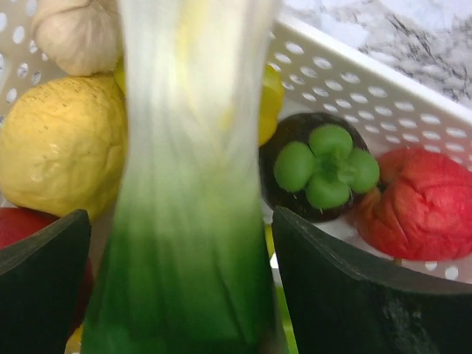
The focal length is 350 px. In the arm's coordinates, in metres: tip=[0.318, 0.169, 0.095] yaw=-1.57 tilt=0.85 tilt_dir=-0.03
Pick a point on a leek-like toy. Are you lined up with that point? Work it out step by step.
Leek-like toy: at (183, 306)
Going straight down, the gripper lands at: (180, 217)
Offset right in the picture ≈ 0.001 m
Offset up in the picture ≈ -0.024 m
Picture right, in the arm's axes = (cos(yaw), sin(yaw)) = (cos(-1.57), sin(-1.57)) = (0.001, -1.000)
Picture up, in the arm's axes = (-sin(yaw), cos(yaw)) = (1.000, 0.001)
Move = offset right × picture right + offset up × picture up = 0.001 × (0.001, -1.000) + (-0.024) × (1.000, 0.001) = (-0.024, -0.001) m
New position = tip + move = (0.318, 0.169) + (-0.024, -0.001) = (0.294, 0.168) m
Distance to move = √((-0.024)² + (-0.001)²) = 0.024 m
Lined up (within 0.02 m)? 0.024 ≥ 0.02, so no
